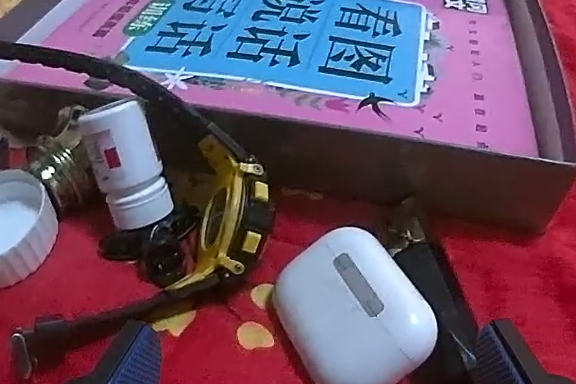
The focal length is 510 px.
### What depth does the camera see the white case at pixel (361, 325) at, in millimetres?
I'd say 153 millimetres.

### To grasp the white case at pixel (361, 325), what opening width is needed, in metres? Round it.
roughly 0.04 metres

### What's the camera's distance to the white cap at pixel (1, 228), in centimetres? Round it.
I'd say 18 centimetres.

